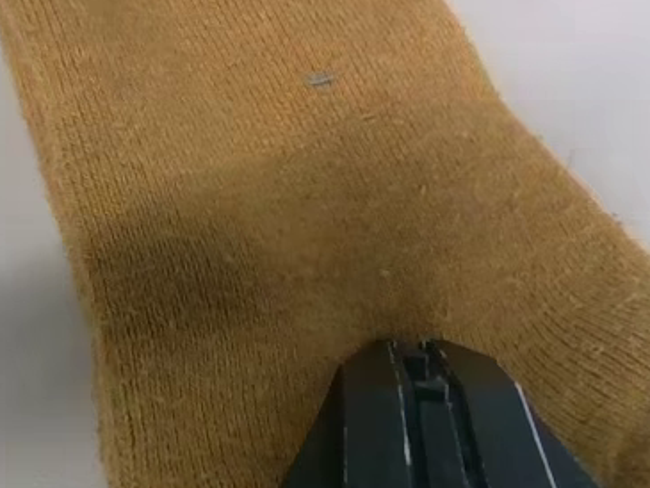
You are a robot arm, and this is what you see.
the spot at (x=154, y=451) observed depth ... 0.080 meters
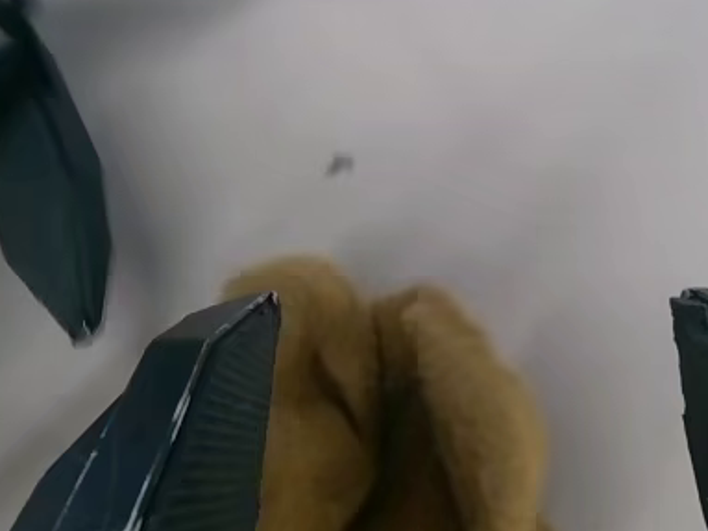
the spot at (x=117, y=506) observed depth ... 0.062 meters
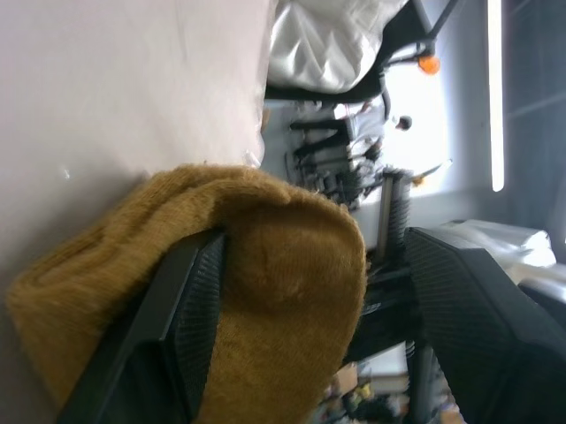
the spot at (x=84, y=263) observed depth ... 0.067 meters
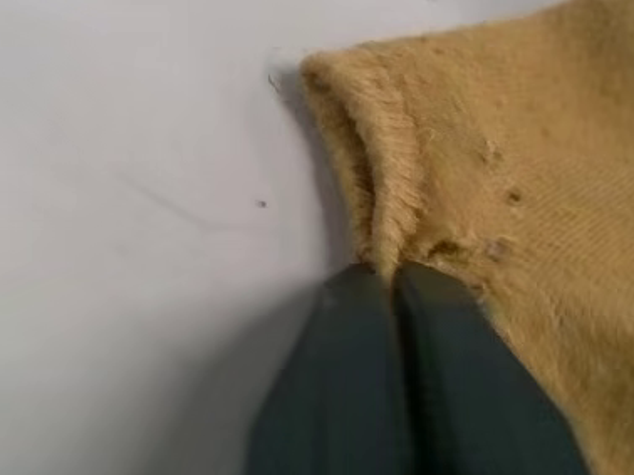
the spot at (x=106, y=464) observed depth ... 0.078 meters
